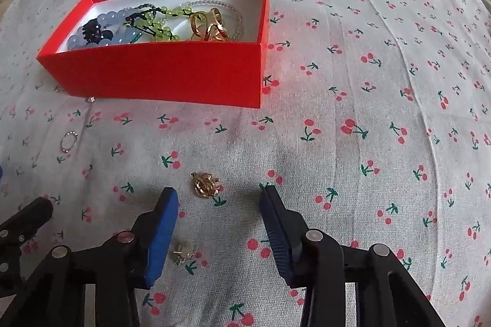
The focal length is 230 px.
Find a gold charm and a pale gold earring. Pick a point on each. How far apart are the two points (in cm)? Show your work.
Gold charm: pixel (205, 184), depth ~ 12.7 cm
Pale gold earring: pixel (181, 252), depth ~ 11.1 cm
Offset across the image ~ 3.7 cm
Depth offset = 12.7 - 11.1 = 1.6 cm
Straight-line distance = sqrt(offset across the image**2 + depth offset**2) = sqrt(3.7**2 + 1.6**2) = 4.0 cm
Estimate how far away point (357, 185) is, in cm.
11.2
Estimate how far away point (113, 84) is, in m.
0.157
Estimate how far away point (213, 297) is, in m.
0.096
